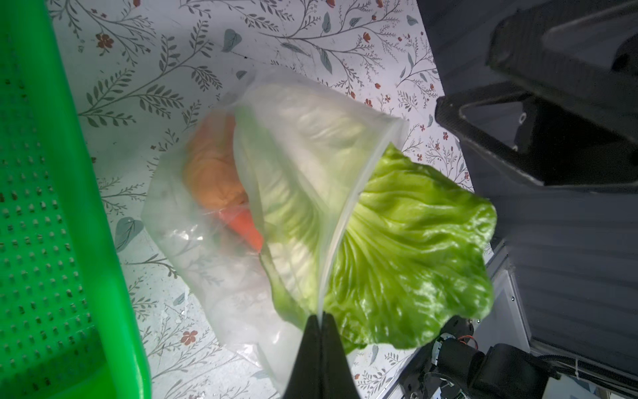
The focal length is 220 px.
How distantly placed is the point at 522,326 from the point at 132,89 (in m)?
0.871

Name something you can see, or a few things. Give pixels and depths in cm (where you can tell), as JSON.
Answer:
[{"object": "zip-top bag", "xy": [192, 263]}, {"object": "cabbage", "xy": [414, 249], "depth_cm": 11.0}, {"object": "zipper", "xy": [343, 221]}]

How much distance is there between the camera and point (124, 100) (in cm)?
21.4

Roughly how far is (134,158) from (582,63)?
0.300 m

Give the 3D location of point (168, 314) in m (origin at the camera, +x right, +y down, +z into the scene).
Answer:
(-0.149, 0.105, 0.221)

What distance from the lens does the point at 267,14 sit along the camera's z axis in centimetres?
28.8

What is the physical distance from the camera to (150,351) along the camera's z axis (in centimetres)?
21.3

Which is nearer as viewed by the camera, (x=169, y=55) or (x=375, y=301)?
(x=375, y=301)

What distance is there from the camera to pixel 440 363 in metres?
0.375

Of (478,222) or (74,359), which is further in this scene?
(74,359)

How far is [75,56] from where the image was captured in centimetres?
20.0

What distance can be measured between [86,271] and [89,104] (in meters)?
0.157

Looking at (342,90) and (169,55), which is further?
(342,90)

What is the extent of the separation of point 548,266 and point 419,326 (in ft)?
2.008

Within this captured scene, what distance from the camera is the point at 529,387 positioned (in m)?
0.279

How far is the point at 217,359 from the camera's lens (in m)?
0.239

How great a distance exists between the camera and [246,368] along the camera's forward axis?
252mm

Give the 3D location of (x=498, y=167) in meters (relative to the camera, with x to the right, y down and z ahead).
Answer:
(0.119, -0.020, 0.148)
